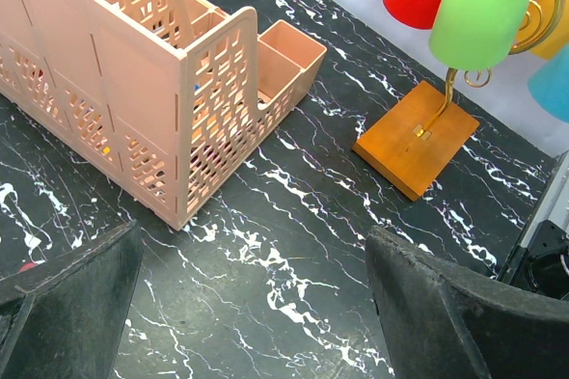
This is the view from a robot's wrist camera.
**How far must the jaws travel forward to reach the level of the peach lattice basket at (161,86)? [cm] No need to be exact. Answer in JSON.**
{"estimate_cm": 13}

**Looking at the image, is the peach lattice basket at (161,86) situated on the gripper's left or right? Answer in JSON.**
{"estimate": "left"}

